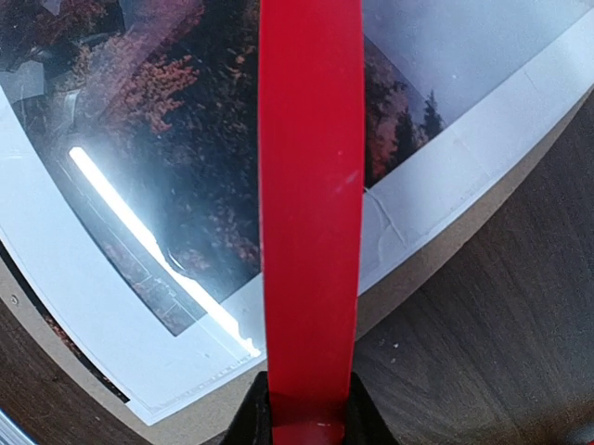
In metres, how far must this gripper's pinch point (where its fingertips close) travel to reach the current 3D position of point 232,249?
0.052

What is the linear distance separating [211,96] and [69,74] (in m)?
0.060

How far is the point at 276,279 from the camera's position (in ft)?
0.207

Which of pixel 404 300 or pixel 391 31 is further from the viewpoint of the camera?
pixel 404 300

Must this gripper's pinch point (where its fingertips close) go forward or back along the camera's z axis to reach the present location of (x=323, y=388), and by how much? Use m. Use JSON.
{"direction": "back", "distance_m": 0.021}

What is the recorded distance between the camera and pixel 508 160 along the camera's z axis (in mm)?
95

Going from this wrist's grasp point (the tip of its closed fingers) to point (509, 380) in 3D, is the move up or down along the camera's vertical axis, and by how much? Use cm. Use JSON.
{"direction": "down", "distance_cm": 2.8}

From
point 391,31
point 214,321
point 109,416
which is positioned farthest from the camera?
point 109,416

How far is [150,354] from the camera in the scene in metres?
0.110

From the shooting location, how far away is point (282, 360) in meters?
0.068

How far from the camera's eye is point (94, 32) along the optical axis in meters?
0.082

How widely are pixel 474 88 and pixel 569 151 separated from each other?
0.058 m

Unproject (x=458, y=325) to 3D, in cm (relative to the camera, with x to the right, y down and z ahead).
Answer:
(6.4, 4.3, 11.3)

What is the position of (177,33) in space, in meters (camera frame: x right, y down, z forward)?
(-0.040, -0.061, 0.084)

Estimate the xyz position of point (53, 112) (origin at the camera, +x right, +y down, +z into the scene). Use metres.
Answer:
(-0.094, -0.041, 0.089)

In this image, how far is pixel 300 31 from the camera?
5.2 centimetres

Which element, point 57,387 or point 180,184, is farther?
point 57,387

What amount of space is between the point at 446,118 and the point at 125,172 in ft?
0.355

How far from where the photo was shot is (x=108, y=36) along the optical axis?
3.28 inches

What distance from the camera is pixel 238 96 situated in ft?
0.295

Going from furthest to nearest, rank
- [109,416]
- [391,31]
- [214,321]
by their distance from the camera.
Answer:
[109,416]
[214,321]
[391,31]

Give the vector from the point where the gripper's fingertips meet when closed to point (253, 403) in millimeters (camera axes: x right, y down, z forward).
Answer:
(-14, -6, -20)

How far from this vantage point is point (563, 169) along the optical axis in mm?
99

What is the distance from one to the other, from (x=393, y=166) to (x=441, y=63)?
39mm

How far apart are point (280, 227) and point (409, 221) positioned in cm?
5.5

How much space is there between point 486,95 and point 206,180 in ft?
0.324

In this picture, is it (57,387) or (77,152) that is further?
(57,387)
